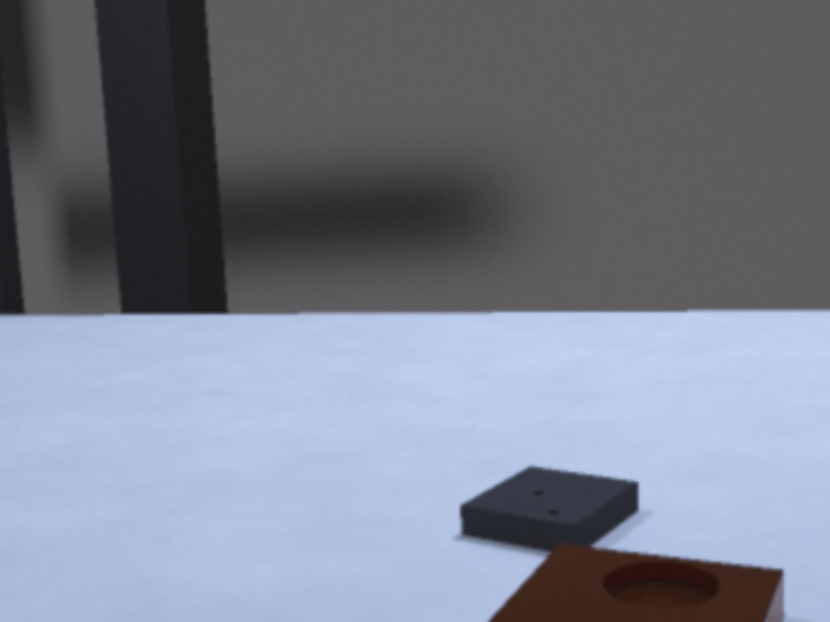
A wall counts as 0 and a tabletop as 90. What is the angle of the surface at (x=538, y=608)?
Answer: 90°
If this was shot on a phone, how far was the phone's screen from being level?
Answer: 81°
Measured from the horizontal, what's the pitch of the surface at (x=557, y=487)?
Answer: 0°
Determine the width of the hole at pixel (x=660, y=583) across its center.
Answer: 4cm
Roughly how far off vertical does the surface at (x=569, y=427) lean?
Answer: 90°
